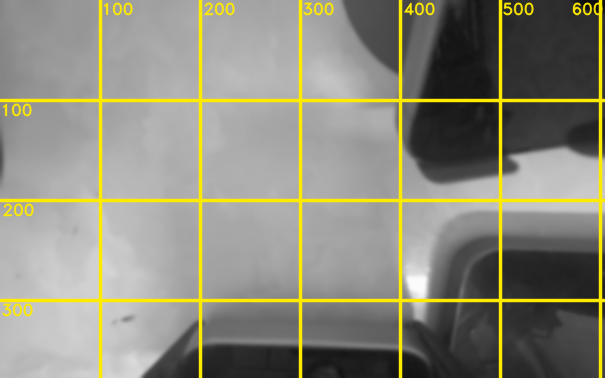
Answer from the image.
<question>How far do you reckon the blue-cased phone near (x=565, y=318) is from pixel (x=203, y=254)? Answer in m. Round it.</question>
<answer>0.12 meters</answer>
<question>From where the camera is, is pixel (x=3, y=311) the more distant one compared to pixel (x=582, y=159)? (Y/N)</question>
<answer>Y</answer>
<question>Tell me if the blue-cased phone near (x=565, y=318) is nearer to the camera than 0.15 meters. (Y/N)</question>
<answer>Y</answer>
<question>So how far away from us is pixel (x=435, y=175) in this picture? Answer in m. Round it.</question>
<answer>0.08 meters</answer>
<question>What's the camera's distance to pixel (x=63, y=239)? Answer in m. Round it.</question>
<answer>0.09 meters</answer>
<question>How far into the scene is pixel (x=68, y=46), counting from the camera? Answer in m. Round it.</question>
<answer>0.08 meters</answer>
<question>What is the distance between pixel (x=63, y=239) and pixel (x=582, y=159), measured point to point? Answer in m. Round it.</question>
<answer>0.18 meters</answer>
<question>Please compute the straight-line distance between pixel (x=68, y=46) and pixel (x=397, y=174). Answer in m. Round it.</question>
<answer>0.11 meters</answer>
